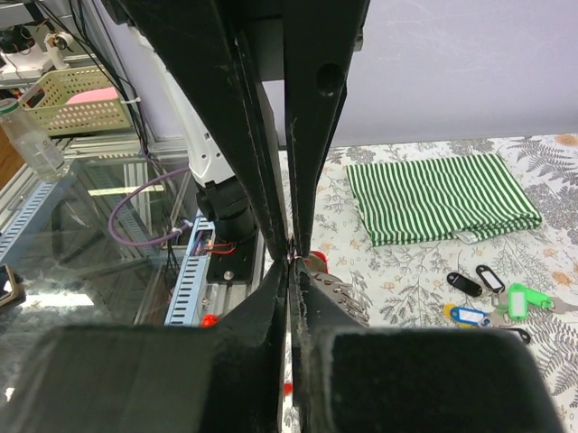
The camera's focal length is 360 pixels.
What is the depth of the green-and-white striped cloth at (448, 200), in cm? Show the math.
Real size ≈ 26.9 cm
Edges: (359, 208), (524, 194)
Size in the image = √((524 - 359)² + (208 - 194)²) = 166 px
Distance = focal length · real size / size in the image = 360 · 26.9 / 166 = 58.3 cm
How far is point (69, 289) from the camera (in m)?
0.556
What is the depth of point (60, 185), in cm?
74.9
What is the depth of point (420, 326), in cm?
45.8
